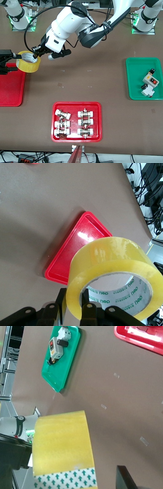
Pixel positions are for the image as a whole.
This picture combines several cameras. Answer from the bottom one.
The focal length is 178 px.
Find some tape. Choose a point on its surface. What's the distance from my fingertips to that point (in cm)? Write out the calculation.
Where the fingertips would meet: pixel (66, 469), depth: about 16.4 cm
Tape: pixel (63, 449), depth: about 18.4 cm
Ahead = object depth - fingertip depth = 18.4 - 16.4 = 2.0 cm
Right of the fingertips: about -0.4 cm
Down from the fingertips: about -1.3 cm
Total distance = sqrt(ahead^2 + right^2 + down^2) = sqrt(2.0^2 + (-0.4)^2 + (-1.3)^2) = 2.4 cm
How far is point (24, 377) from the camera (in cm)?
142.5
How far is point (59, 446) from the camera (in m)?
0.19
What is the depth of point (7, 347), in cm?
207.5
